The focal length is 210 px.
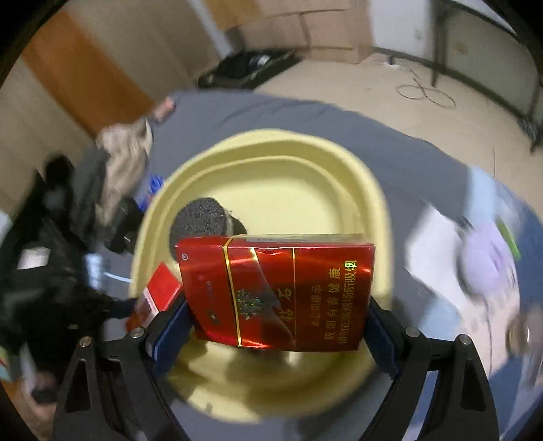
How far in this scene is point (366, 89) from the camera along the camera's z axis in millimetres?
1017

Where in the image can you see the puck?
(200,221)

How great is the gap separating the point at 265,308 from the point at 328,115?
1.185ft

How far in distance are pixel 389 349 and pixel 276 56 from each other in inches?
76.42

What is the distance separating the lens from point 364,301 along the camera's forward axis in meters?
0.085

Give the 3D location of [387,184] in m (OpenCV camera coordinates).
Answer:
(0.163, -0.070, 0.257)

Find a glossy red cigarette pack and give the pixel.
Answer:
[278, 292]

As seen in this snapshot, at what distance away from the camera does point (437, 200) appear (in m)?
0.217

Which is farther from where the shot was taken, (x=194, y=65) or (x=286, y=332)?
(x=194, y=65)

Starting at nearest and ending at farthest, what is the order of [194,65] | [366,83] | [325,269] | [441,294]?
[325,269]
[441,294]
[366,83]
[194,65]

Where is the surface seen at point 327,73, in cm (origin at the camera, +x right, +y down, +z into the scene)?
(41.8, -120.8, 119.5)

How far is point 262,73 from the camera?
49.07 inches

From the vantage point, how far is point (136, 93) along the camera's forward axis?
3.298 feet

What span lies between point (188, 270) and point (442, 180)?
33.1 cm

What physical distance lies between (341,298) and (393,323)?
0.029 meters

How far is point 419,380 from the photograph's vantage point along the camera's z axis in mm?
42

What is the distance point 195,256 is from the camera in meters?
0.092

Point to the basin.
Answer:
(305,170)

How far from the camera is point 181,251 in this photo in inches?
3.65

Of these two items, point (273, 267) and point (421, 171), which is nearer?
point (273, 267)
